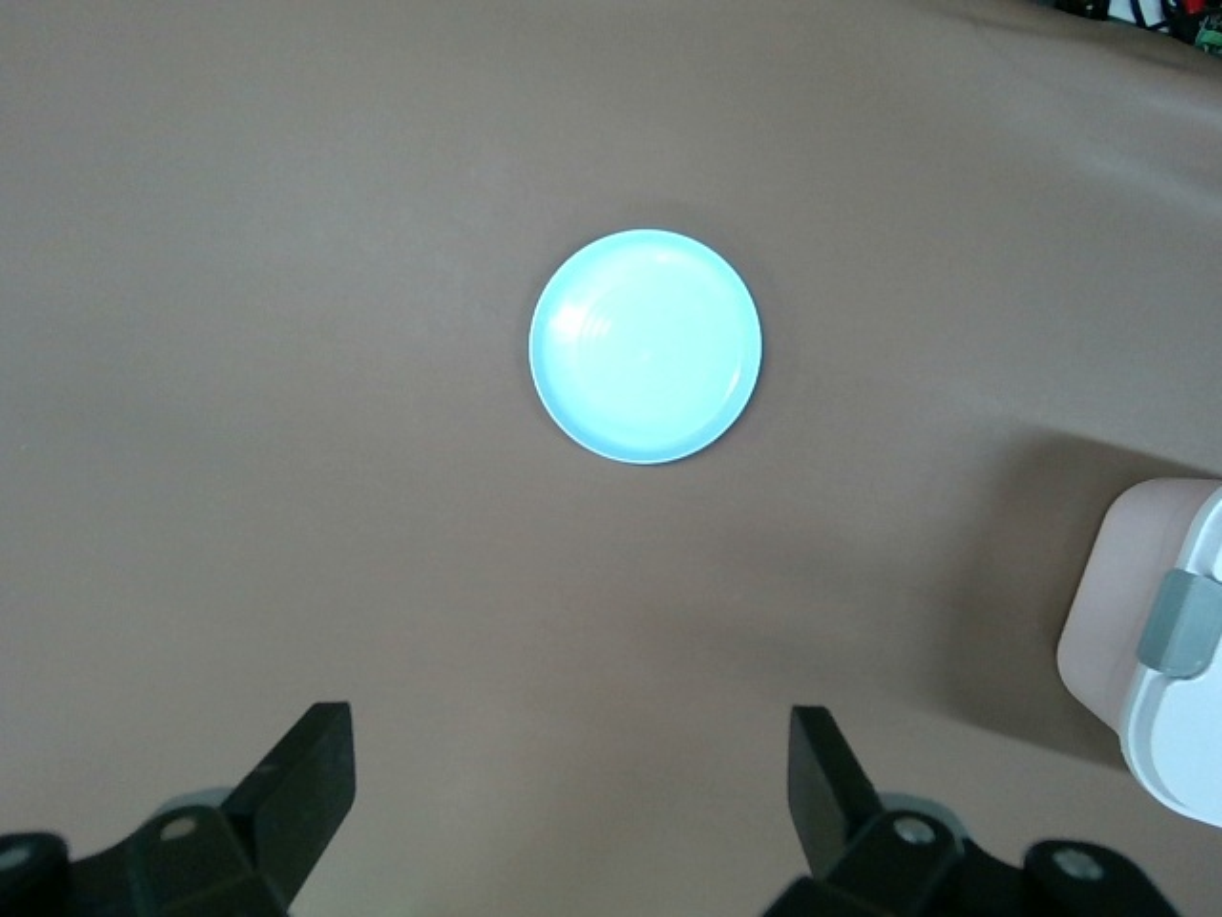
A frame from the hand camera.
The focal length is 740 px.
Give me the width of the light blue plate, please. (Unit: centimetres) 18.8
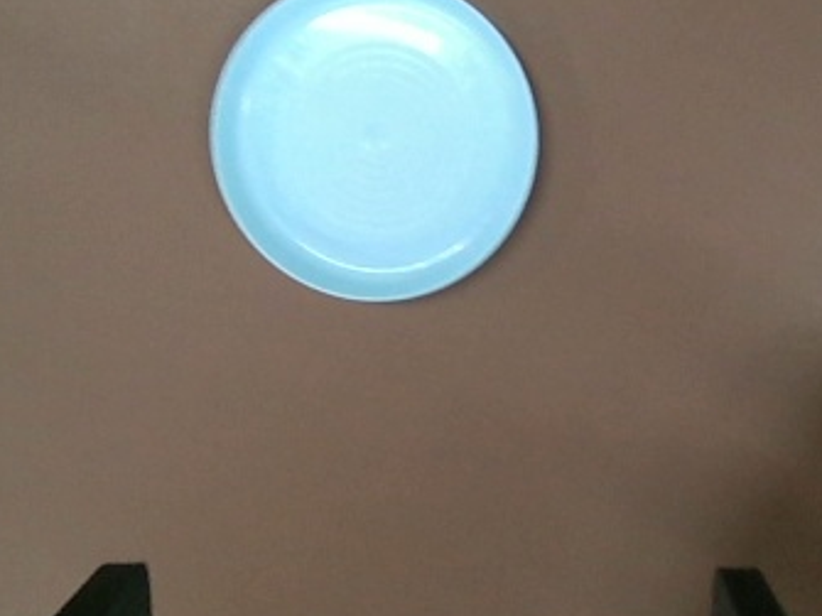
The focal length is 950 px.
Give me the width of the blue plate, please. (Unit: centimetres) 18.9
